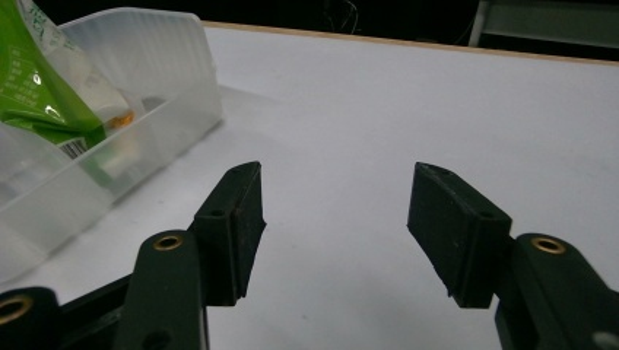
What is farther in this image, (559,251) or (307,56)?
(307,56)

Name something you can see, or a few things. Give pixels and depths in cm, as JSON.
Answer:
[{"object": "bin", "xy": [137, 124], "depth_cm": 22.7}]

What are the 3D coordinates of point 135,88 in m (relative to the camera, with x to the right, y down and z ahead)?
(-0.191, -0.095, 0.346)

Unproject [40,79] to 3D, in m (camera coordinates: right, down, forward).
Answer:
(-0.175, -0.062, 0.205)

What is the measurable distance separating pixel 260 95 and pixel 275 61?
0.268 ft

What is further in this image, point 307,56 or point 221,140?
point 307,56

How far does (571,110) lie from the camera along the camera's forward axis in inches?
10.81

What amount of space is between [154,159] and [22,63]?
0.10m

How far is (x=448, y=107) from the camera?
29.5cm

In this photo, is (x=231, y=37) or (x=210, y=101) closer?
(x=210, y=101)

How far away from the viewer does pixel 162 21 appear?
288 millimetres

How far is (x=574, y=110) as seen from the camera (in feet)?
0.90

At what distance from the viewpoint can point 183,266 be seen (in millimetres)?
62

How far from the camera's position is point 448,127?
27.2cm

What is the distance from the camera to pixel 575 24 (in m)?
1.34

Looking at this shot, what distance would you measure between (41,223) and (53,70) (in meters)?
0.10

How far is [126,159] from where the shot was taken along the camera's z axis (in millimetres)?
230

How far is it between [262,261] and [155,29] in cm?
24.9
